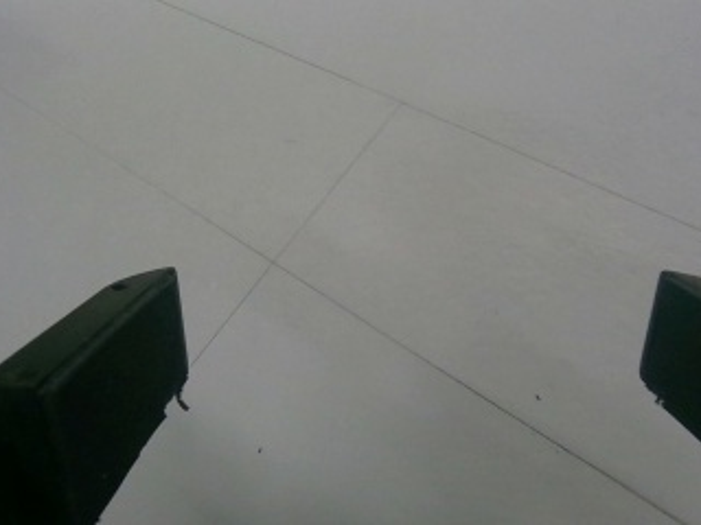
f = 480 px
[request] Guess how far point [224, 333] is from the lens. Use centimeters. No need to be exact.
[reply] approximately 18 cm
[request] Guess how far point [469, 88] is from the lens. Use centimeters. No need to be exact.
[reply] approximately 21 cm
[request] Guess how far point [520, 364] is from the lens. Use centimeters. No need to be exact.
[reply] approximately 16 cm
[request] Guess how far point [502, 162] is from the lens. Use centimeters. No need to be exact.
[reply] approximately 19 cm
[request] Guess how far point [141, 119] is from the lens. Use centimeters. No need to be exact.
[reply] approximately 24 cm
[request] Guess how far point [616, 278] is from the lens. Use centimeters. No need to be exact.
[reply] approximately 17 cm
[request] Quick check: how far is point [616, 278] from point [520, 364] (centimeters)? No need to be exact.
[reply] approximately 5 cm
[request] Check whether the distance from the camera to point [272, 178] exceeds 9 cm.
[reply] yes
